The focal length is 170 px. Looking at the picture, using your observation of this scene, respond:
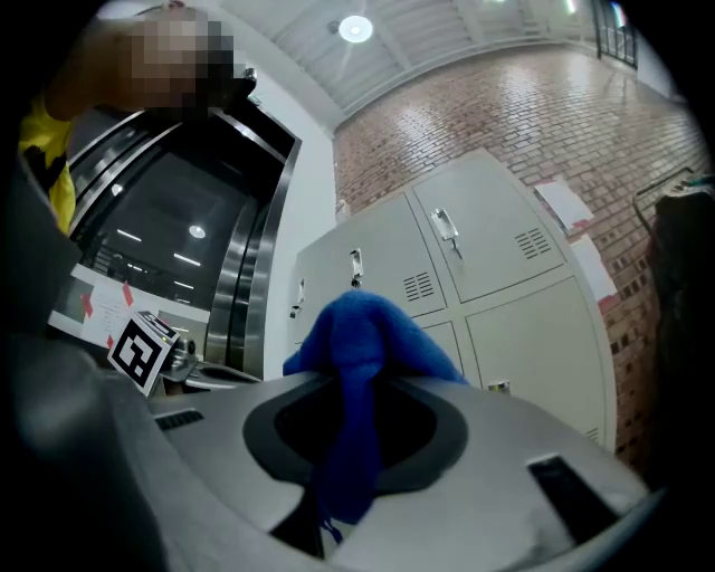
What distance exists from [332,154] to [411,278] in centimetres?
251.7

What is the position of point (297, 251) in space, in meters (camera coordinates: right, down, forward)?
(-0.330, -0.175, 0.878)

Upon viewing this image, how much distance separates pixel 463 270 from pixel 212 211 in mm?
1157

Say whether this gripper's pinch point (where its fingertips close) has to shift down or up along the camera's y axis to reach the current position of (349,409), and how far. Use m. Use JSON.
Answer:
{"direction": "down", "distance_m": 0.018}

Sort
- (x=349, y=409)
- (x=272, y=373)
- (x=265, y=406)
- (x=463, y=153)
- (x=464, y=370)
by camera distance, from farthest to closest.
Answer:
(x=463, y=153) > (x=272, y=373) > (x=464, y=370) > (x=349, y=409) > (x=265, y=406)

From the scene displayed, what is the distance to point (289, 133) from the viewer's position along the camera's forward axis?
1212mm

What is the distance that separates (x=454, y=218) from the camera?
0.40m

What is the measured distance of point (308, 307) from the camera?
0.63 meters

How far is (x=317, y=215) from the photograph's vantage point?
1188 millimetres

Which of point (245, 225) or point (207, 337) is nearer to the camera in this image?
point (207, 337)

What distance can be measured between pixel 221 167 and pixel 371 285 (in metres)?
1.26

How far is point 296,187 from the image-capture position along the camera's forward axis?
3.547 feet

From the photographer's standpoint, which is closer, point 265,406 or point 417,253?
point 265,406

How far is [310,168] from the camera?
1369 millimetres

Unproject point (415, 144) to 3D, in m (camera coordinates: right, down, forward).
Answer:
(0.483, -1.193, 1.160)

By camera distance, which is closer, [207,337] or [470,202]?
[470,202]

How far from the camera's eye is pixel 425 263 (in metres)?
0.41

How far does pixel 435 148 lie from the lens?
3.349 ft

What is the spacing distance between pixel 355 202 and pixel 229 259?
1043mm

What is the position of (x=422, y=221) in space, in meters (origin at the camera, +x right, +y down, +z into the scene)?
(0.184, -0.179, 0.450)

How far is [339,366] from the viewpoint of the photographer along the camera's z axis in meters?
0.09

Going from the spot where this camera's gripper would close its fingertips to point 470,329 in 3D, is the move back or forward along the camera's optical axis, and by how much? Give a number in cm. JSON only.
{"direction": "forward", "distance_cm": 19.9}

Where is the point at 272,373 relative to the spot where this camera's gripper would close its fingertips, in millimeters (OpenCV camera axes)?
(-314, 280, 437)

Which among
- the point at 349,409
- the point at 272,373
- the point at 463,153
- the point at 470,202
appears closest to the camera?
the point at 349,409

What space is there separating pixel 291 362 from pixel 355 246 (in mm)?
509

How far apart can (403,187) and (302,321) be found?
62.1cm

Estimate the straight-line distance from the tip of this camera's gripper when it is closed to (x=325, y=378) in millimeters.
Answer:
27
